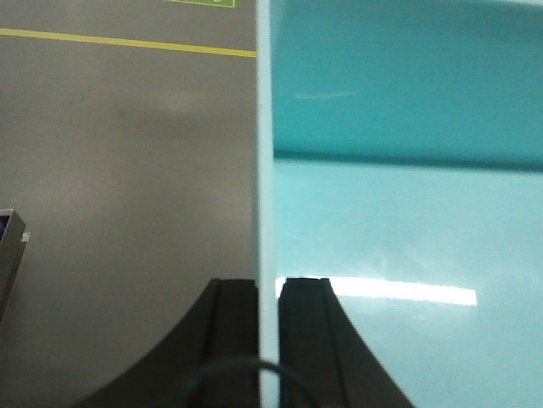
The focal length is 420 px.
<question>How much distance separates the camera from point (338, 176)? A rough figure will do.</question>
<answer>about 0.33 meters</answer>
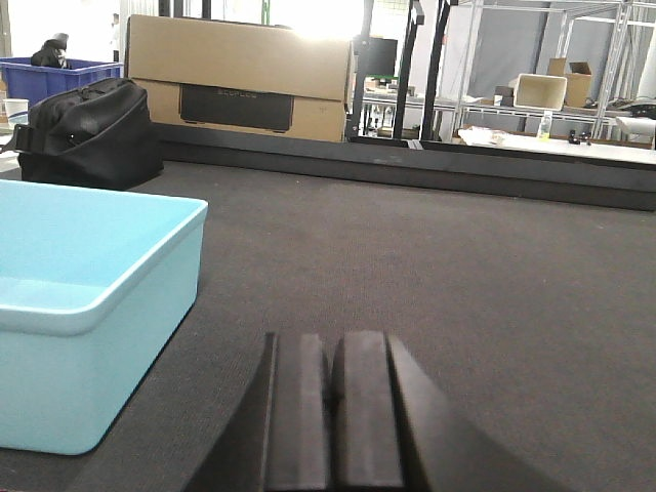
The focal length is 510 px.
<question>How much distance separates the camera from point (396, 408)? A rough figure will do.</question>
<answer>about 0.09 meters</answer>
